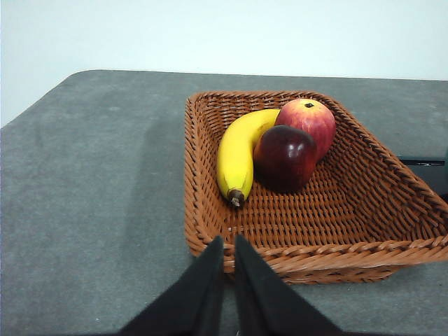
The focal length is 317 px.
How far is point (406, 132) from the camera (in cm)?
50.6
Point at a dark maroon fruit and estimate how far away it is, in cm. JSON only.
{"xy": [283, 157], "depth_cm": 30.7}
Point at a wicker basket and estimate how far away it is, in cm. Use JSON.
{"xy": [308, 253], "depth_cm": 19.9}
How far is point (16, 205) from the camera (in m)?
0.320
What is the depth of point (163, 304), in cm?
7.7
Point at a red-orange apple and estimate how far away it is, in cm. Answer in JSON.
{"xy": [308, 122], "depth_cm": 34.5}
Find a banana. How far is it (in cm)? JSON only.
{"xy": [238, 155], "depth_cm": 32.1}
